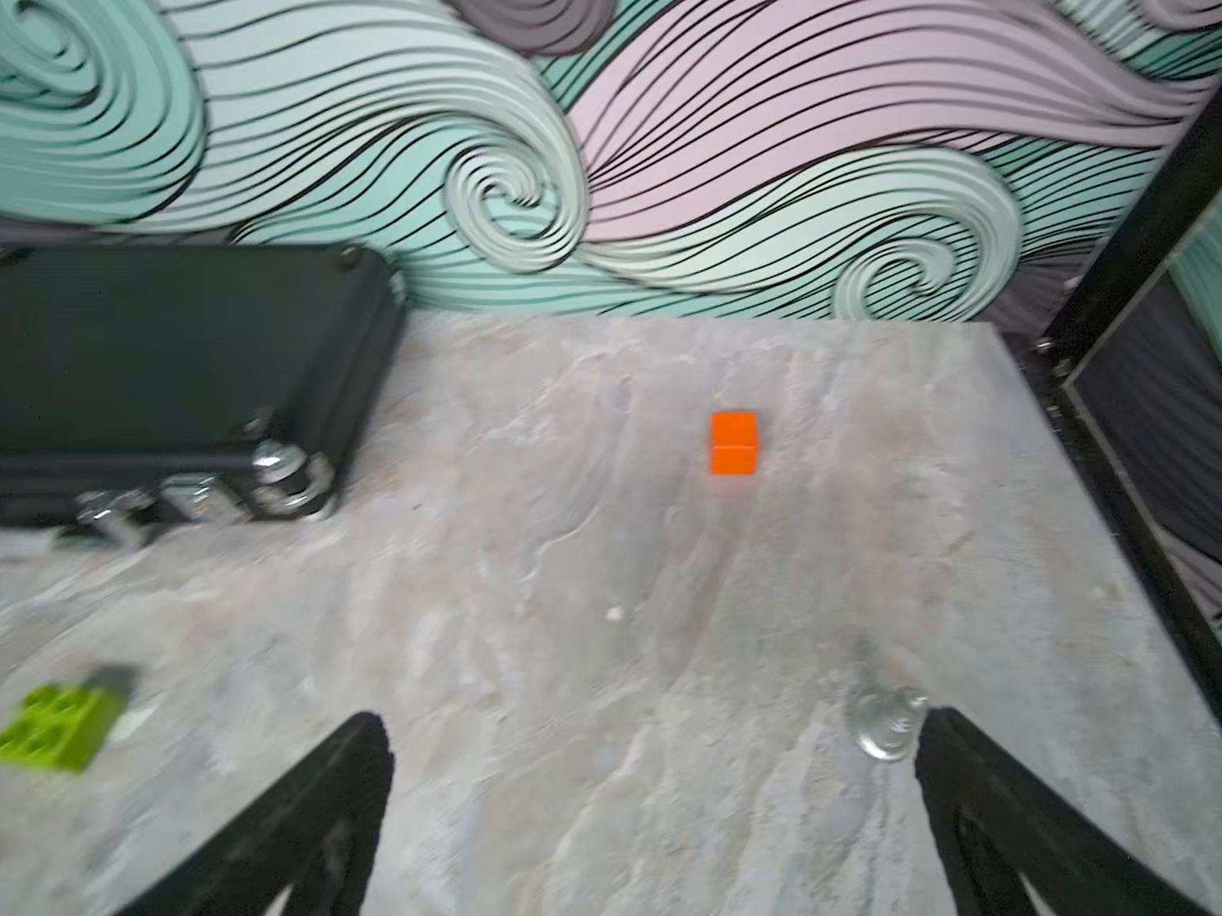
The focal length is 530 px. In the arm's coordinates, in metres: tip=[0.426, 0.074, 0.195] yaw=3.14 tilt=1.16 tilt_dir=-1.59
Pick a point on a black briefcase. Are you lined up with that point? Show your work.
Black briefcase: at (122, 363)
Going straight down, the gripper lands at: (631, 847)
Error right in the image ≈ -0.319 m
Error up in the image ≈ 0.215 m
Image right, in the arm's axes = (cos(yaw), sin(yaw)) = (cos(3.14), sin(3.14)) = (-1.000, 0.002)
Image up, in the arm's axes = (-sin(yaw), cos(yaw)) = (-0.002, -1.000)
Move = error right × image right + error up × image up = -0.319 × (-1.000, 0.002) + 0.215 × (-0.002, -1.000) = (0.319, -0.216) m
Goal = tip + move = (0.426, 0.074) + (0.319, -0.216) = (0.745, -0.142) m
Distance to move = √(0.319² + (-0.216)²) = 0.385 m
Lined up (within 0.02 m)? 0.385 ≥ 0.02, so no
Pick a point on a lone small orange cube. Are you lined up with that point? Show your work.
Lone small orange cube: at (732, 443)
Going straight down, the gripper lands at: (631, 847)
Error right in the image ≈ 0.061 m
Error up in the image ≈ 0.199 m
Image right, in the arm's axes = (cos(yaw), sin(yaw)) = (cos(3.14), sin(3.14)) = (-1.000, 0.002)
Image up, in the arm's axes = (-sin(yaw), cos(yaw)) = (-0.002, -1.000)
Move = error right × image right + error up × image up = 0.061 × (-1.000, 0.002) + 0.199 × (-0.002, -1.000) = (-0.061, -0.199) m
Goal = tip + move = (0.426, 0.074) + (-0.061, -0.199) = (0.365, -0.125) m
Distance to move = √((-0.061)² + (-0.199)²) = 0.208 m
Lined up (within 0.02 m)? 0.208 ≥ 0.02, so no
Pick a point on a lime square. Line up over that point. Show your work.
Lime square: at (57, 725)
Going straight down, the gripper lands at: (631, 847)
Error right in the image ≈ -0.269 m
Error up in the image ≈ 0.039 m
Image right, in the arm's axes = (cos(yaw), sin(yaw)) = (cos(3.14), sin(3.14)) = (-1.000, 0.002)
Image up, in the arm's axes = (-sin(yaw), cos(yaw)) = (-0.002, -1.000)
Move = error right × image right + error up × image up = -0.269 × (-1.000, 0.002) + 0.039 × (-0.002, -1.000) = (0.269, -0.040) m
Goal = tip + move = (0.426, 0.074) + (0.269, -0.040) = (0.695, 0.034) m
Distance to move = √(0.269² + (-0.040)²) = 0.272 m
Lined up before moving (within 0.02 m)? 0.272 ≥ 0.02, so no
